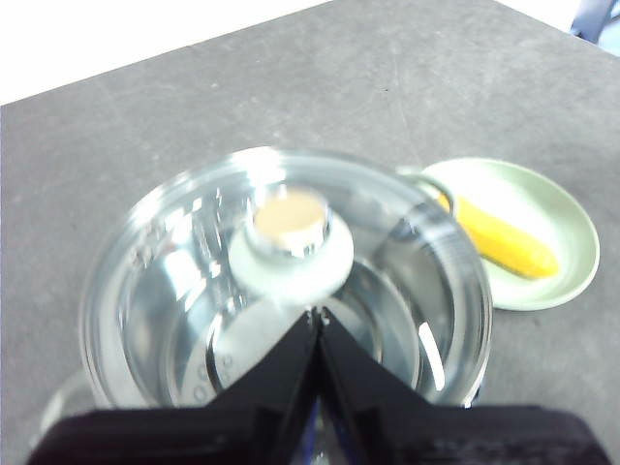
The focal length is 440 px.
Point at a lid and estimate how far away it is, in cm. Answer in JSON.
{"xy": [181, 309], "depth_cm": 30.8}
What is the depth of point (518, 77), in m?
0.66
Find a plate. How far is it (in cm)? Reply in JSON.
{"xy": [509, 191], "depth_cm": 50.8}
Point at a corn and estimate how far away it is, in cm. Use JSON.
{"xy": [500, 242], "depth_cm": 43.4}
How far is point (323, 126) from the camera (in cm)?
59.2
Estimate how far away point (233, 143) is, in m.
0.57
